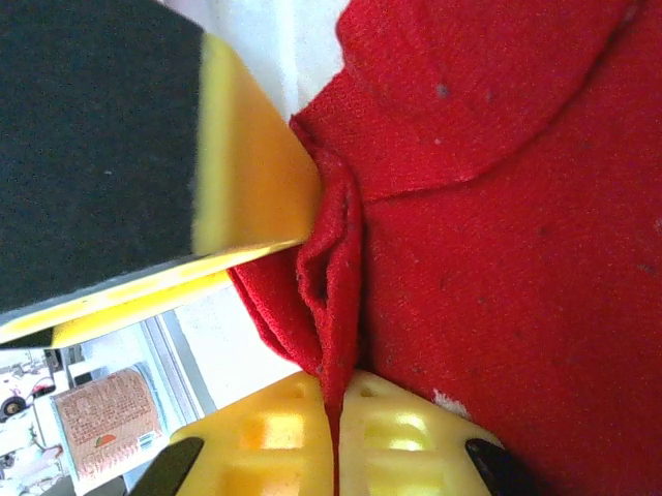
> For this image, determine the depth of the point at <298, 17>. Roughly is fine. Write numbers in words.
Nine centimetres.
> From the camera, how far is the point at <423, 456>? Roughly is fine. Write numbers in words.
Six centimetres.
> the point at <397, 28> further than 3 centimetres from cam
Yes.
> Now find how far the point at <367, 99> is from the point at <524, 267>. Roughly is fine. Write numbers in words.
Four centimetres.
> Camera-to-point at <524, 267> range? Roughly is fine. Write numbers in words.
Seven centimetres.
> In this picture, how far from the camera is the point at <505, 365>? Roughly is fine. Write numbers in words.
Seven centimetres.
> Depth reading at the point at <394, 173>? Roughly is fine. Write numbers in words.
Eight centimetres.
